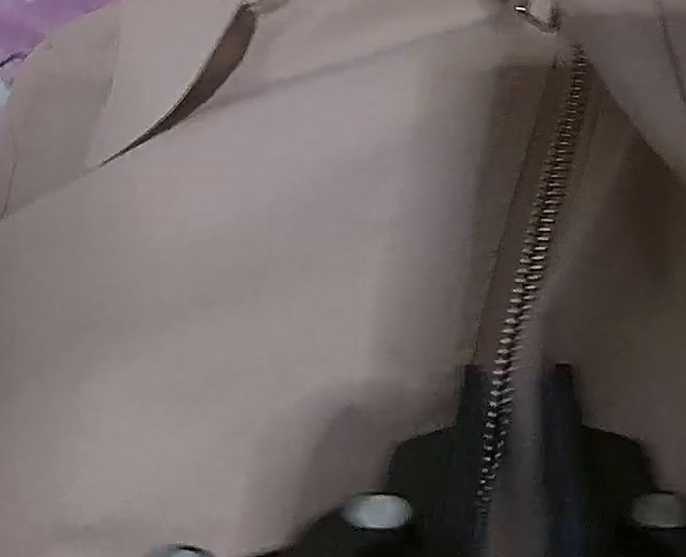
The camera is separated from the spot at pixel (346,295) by 6 inches.
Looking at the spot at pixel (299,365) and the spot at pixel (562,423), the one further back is the spot at pixel (299,365).
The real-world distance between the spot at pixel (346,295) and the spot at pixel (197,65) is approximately 5 inches.
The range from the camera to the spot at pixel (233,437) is 5 inches.
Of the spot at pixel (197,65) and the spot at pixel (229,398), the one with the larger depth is the spot at pixel (197,65).
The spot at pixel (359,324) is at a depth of 5 inches.
